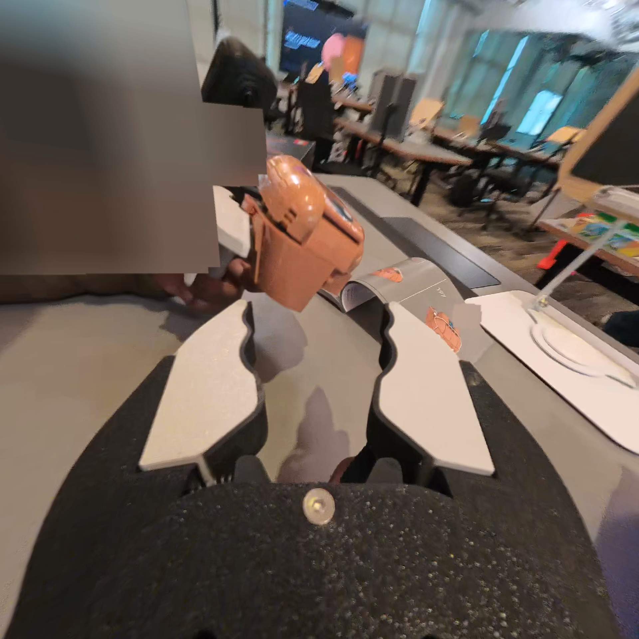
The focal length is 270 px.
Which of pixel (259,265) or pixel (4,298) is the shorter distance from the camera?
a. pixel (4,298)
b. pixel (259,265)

b.

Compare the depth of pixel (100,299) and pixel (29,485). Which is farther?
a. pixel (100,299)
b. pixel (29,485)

a.

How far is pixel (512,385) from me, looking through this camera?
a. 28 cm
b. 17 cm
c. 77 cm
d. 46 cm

a.

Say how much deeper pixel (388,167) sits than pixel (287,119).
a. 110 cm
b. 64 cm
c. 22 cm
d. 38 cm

a.

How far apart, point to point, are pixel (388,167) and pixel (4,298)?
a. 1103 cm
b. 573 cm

b.

